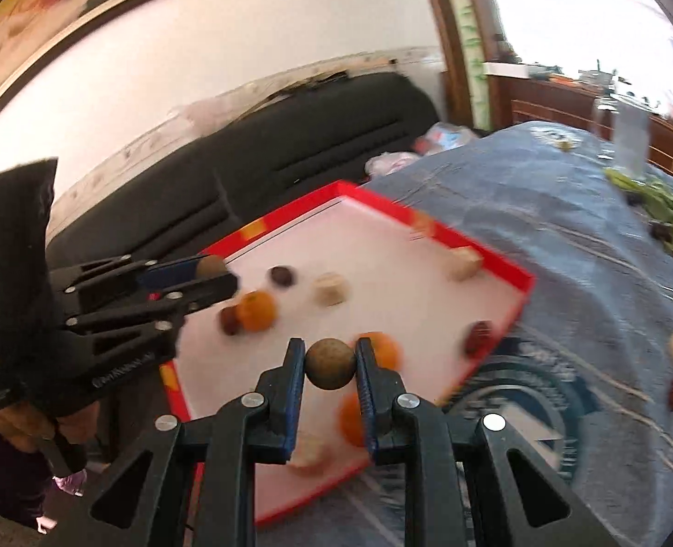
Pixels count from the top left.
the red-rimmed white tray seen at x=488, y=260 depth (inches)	8.3
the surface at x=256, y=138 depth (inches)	34.7
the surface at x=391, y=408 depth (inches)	2.9
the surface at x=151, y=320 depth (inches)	4.8
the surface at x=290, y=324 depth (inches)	8.8
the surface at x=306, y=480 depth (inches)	5.2
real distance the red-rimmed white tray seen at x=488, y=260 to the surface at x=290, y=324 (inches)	6.7
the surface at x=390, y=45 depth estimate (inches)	43.7
